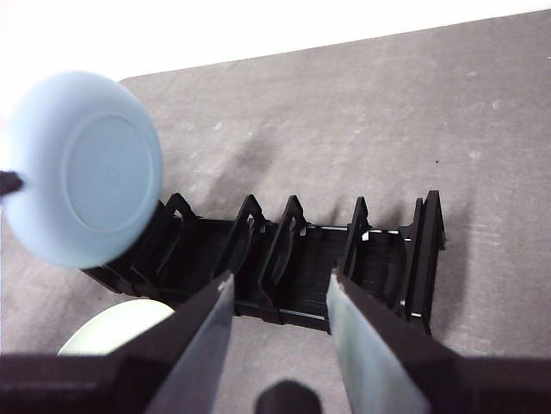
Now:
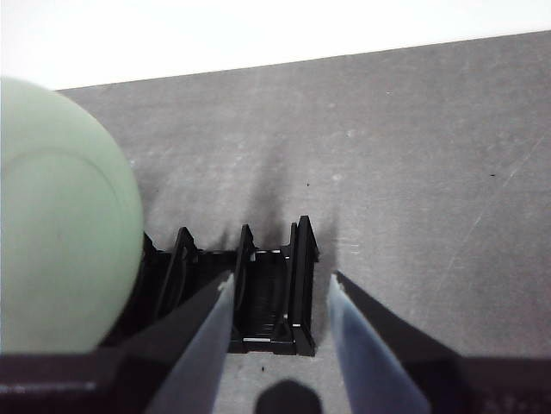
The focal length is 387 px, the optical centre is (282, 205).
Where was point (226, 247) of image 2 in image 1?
[337, 223]
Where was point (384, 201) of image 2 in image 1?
[538, 185]
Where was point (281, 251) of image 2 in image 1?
[399, 232]
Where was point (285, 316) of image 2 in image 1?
[402, 303]
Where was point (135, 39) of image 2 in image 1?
[262, 12]
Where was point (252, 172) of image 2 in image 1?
[371, 146]
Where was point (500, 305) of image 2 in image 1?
out of view
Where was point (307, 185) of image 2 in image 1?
[436, 162]
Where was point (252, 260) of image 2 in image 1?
[365, 239]
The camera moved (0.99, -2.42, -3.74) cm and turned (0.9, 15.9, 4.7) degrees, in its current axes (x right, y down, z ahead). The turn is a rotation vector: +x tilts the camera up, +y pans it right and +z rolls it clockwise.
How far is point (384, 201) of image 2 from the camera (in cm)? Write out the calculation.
Match in image 1: (538, 185)
Lens distortion: small
With the camera's turn undone = (538, 185) rotated by (-0.9, -15.9, -4.7) degrees = (403, 179)
Parallax in y = 179 - 201 = -22 px
Pixels from centre = 179 - 205 = -26 px
Depth = (focal length · move down - pixels from centre · move ahead) / parallax = (387 · (-2.42) - (-26) · (-3.74)) / (-22) = (-936.54 - 97.24) / (-22) = -1033.78 / (-22) = 47.0 cm
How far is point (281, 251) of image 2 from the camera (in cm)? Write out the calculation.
Match in image 1: (399, 232)
Lens distortion: small
With the camera's turn undone = (399, 232) rotated by (-0.9, -15.9, -4.7) degrees = (290, 232)
Parallax in y = 232 - 251 = -19 px
Pixels from centre = 232 - 205 = 27 px
Depth = (focal length · move down - pixels from centre · move ahead) / parallax = (387 · (-2.42) - 27 · (-3.74)) / (-19) = (-936.54 - (-100.98)) / (-19) = -835.56 / (-19) = 44.0 cm
